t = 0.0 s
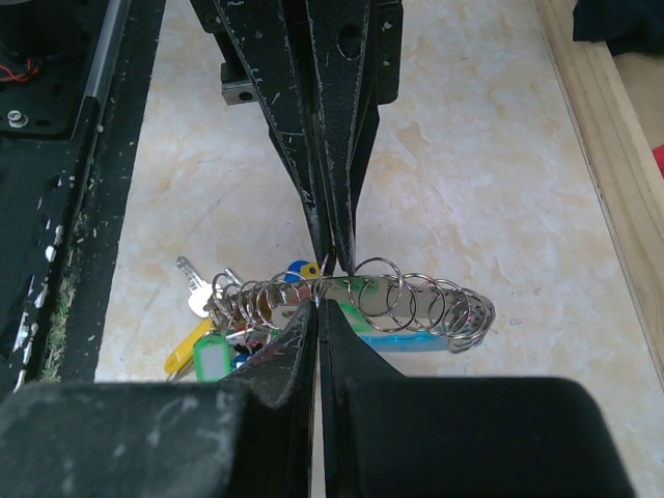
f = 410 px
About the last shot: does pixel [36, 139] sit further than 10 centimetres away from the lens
yes
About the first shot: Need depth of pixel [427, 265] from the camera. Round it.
34 centimetres
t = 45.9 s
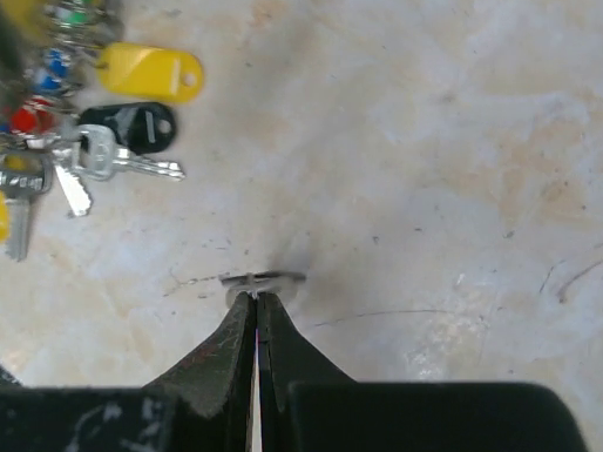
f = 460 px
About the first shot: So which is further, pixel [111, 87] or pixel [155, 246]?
pixel [111, 87]
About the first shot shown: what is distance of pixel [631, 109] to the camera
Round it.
37 centimetres
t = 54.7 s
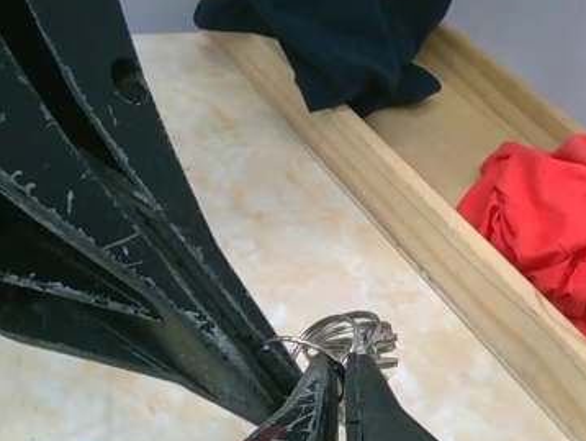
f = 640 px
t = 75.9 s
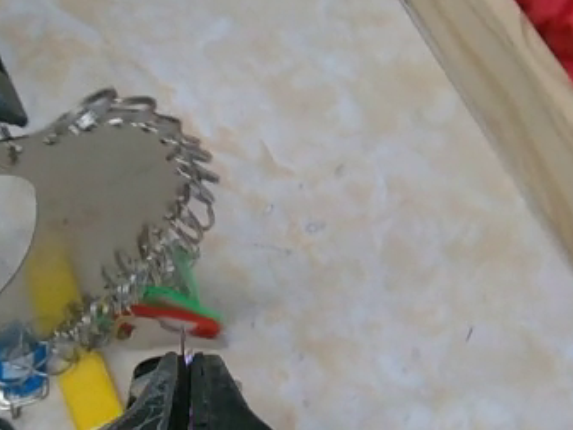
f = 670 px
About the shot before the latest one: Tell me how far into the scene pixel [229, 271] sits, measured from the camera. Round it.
14 centimetres
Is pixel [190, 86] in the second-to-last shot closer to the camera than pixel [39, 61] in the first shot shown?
no
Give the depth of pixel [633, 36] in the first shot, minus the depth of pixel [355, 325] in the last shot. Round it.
8 centimetres
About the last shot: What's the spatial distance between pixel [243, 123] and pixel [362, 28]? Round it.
10 centimetres
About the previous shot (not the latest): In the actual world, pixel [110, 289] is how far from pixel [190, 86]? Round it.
47 centimetres
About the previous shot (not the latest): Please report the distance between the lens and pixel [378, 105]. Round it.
55 centimetres
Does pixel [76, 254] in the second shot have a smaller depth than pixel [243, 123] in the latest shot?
yes
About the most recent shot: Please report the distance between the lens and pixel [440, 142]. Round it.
38 centimetres
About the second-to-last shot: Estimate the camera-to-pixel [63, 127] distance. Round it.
13 centimetres
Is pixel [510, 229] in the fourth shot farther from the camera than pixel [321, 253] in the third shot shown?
no
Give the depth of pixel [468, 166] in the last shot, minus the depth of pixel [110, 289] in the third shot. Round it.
23 centimetres
